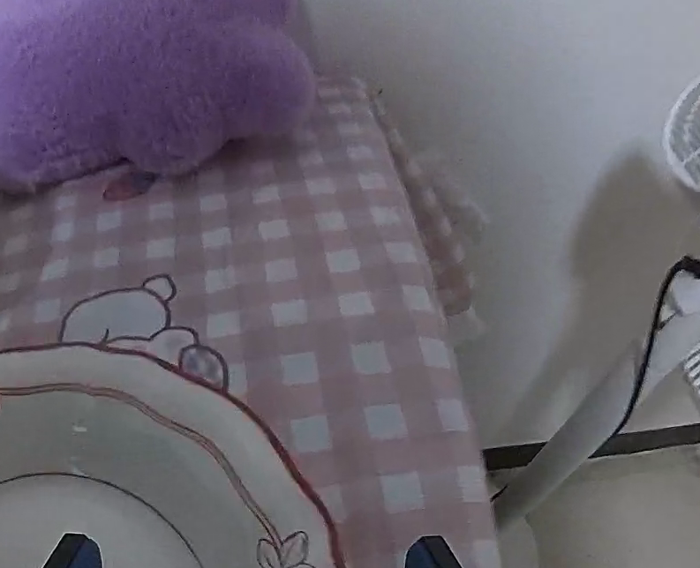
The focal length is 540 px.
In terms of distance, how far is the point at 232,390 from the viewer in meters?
0.173

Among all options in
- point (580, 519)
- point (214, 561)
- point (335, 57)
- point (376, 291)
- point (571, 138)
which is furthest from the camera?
point (580, 519)

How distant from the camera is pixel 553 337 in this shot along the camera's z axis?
0.595 metres

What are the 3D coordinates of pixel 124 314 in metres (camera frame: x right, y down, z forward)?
(-0.085, 0.010, 0.194)

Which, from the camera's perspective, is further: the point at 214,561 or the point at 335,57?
the point at 335,57

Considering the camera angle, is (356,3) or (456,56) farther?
(456,56)

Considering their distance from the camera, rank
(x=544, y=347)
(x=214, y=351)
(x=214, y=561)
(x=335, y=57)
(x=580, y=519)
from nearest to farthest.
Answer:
(x=214, y=561) < (x=214, y=351) < (x=335, y=57) < (x=544, y=347) < (x=580, y=519)

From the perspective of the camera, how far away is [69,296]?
7.86 inches

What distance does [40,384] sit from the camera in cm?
13.9

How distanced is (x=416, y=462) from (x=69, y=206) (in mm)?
198

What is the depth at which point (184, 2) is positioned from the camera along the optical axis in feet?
0.715

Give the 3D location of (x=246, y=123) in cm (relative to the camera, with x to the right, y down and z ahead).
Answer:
(-4.5, -7.7, 24.5)

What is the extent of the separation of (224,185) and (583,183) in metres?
0.324

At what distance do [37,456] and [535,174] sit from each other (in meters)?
0.406

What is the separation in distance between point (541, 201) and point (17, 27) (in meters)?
0.401

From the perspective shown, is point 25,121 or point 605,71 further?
point 605,71

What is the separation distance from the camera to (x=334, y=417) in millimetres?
167

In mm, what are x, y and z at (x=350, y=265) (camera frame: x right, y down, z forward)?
(0, -7, 213)

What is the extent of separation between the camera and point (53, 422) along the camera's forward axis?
0.137 meters

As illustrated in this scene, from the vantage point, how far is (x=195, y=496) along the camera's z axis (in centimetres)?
12.8

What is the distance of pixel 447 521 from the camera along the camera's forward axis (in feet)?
0.479

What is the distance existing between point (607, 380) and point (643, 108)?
8.74 inches

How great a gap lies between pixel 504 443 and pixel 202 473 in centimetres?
73.9
